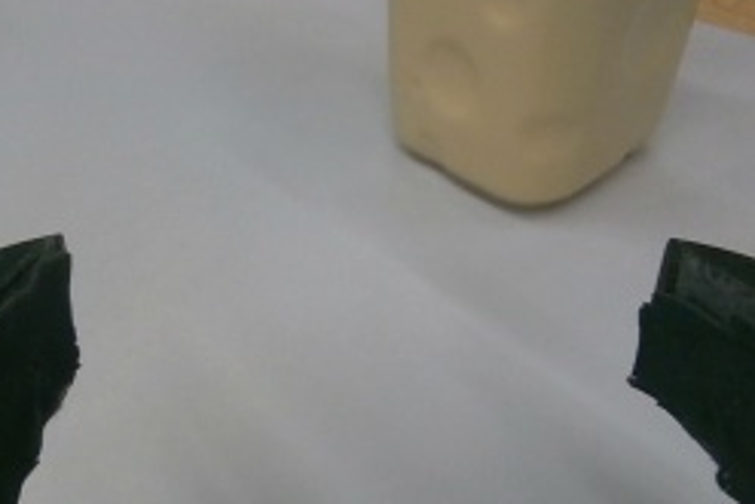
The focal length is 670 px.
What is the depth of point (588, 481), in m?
0.164
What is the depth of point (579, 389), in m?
0.184
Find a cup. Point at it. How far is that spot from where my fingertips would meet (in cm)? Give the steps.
Where the fingertips would meet: at (341, 285), depth: about 11.2 cm
Cup: at (545, 19), depth: about 18.8 cm
Ahead = object depth - fingertip depth = 18.8 - 11.2 = 7.6 cm
Right of the fingertips: about 6.4 cm
Down from the fingertips: about -7.0 cm
Distance = sqrt(ahead^2 + right^2 + down^2) = sqrt(7.6^2 + 6.4^2 + (-7.0)^2) = 12.2 cm
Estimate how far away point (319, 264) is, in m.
0.232
